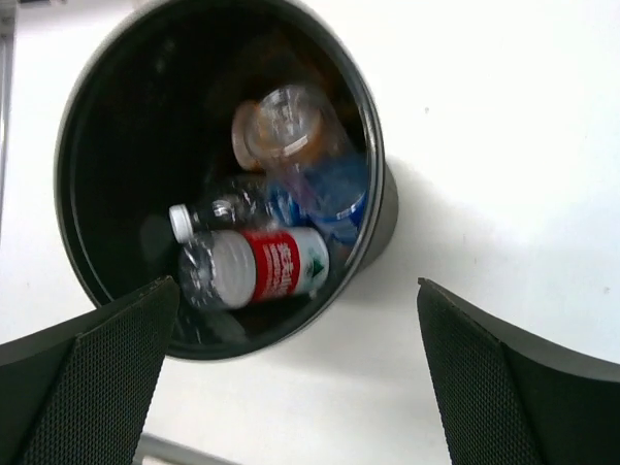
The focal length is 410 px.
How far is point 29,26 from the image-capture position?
2.281 feet

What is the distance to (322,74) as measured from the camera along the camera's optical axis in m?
0.282

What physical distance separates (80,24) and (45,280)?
16.69 inches

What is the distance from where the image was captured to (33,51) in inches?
27.19

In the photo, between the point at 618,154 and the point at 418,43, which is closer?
the point at 618,154

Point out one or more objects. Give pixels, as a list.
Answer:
- blue-labelled bottle [333,199]
- red-labelled bottle [258,268]

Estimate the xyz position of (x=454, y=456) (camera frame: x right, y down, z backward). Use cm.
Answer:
(4.1, 6.3, -11.1)

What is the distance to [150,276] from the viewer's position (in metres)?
0.334

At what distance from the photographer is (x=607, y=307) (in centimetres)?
39.9

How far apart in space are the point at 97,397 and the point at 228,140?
0.348 metres

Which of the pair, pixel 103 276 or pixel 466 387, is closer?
pixel 466 387

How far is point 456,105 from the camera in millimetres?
456

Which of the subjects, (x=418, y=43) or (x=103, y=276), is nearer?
(x=103, y=276)

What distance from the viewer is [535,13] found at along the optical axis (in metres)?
0.430

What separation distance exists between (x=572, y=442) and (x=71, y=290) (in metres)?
0.731

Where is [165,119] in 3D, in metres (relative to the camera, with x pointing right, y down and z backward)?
(-0.123, -0.097, -0.346)

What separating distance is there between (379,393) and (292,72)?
0.367 metres

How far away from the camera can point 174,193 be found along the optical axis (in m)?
0.385
